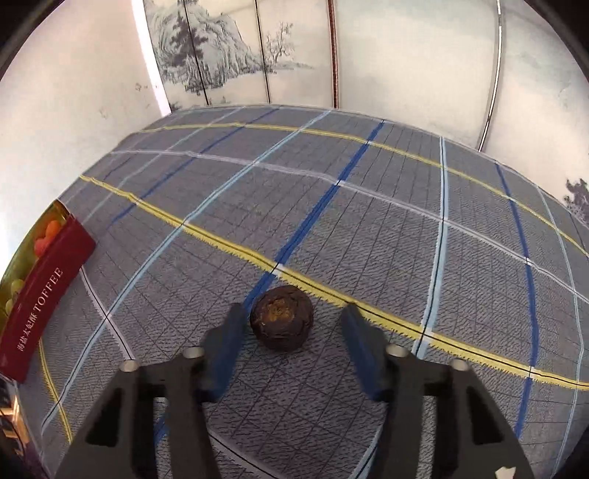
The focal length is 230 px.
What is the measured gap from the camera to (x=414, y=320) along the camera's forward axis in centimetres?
11.8

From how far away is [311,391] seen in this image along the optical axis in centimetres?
10.0

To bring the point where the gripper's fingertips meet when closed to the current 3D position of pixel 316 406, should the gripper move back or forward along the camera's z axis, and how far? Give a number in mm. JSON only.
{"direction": "back", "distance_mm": 34}

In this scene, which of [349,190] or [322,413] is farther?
[349,190]

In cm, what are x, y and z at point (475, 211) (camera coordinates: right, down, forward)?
(18.1, -3.9, 17.0)

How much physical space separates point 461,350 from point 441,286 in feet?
0.15

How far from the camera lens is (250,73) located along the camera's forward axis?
869 millimetres

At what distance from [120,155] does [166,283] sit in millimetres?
458

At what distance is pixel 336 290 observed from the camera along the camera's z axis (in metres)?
0.14

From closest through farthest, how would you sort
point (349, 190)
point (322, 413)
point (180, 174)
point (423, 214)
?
point (322, 413) → point (423, 214) → point (349, 190) → point (180, 174)

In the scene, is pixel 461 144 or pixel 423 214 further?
pixel 461 144

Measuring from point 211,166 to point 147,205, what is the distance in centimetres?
9.2

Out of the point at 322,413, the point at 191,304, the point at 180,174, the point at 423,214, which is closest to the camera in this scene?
the point at 322,413

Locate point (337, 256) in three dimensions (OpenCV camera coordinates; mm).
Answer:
(30, 4, 153)

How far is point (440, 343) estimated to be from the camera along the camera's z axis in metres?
0.10

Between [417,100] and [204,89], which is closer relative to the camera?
[417,100]

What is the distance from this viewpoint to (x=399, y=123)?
0.31 m

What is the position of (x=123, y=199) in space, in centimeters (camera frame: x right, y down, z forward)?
(-23.0, -7.0, 24.0)

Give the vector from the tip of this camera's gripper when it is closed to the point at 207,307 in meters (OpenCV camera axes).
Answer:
(-0.056, 0.000, 0.007)

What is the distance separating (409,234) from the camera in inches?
6.28

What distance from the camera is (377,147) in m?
0.25

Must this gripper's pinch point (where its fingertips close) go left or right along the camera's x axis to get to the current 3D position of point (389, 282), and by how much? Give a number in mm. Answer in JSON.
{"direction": "right", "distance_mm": 61}

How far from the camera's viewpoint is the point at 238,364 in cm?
11.1

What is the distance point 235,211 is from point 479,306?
208mm

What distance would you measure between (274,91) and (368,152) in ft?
2.97

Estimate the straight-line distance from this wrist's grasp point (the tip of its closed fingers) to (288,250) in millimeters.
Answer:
48

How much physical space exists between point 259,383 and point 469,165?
34.4 cm
